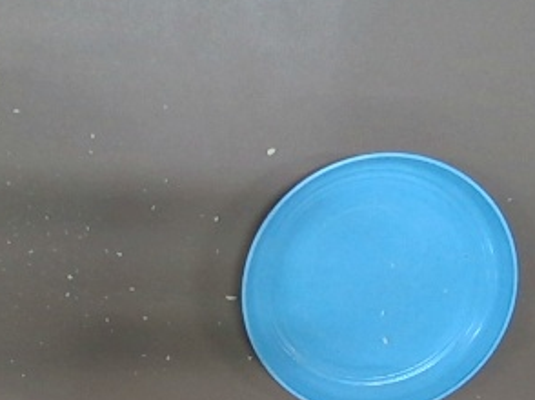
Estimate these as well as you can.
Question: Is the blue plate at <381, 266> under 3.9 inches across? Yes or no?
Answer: No.

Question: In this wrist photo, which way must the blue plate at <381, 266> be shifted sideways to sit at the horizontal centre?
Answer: Left.

